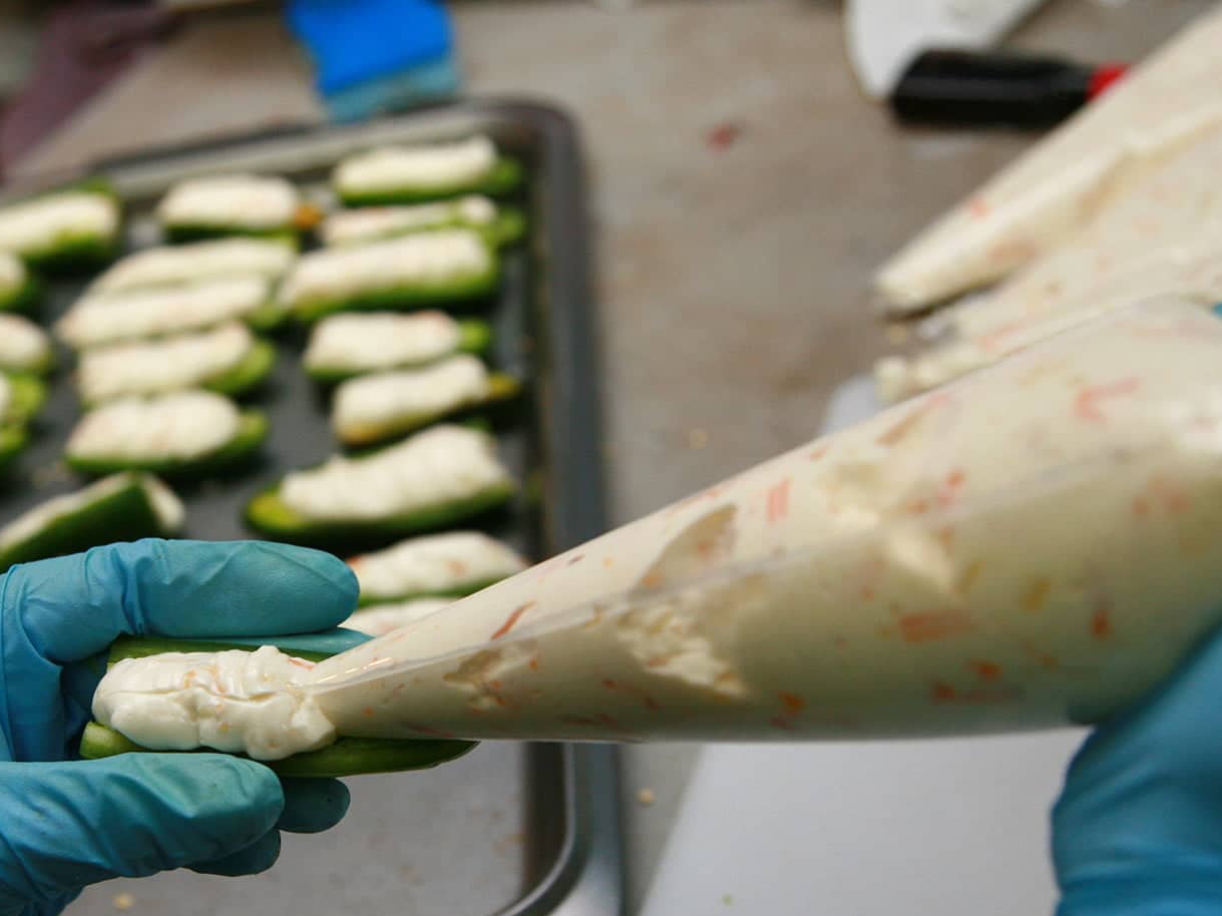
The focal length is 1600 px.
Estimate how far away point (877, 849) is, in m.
0.39
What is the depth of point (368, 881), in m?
0.42
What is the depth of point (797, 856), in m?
0.40
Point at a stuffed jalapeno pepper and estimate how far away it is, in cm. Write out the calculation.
Position in the image: (237, 709)
Edge pixels: (99, 683), (464, 753)
Span in the image = sqrt((464 - 99)^2 + (753 - 683)^2) = 372 px
Real span: about 7.8 cm
Distance from the camera = focal length * real span / span in the image = 1600 * 7.8 / 372 = 33.5 cm
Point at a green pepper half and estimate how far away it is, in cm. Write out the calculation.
Position in the image: (298, 763)
Edge pixels: (106, 665), (453, 760)
Span in the image = sqrt((453 - 106)^2 + (760 - 665)^2) = 360 px
Real span: about 7.5 cm
Distance from the camera = focal length * real span / span in the image = 1600 * 7.5 / 360 = 33.3 cm
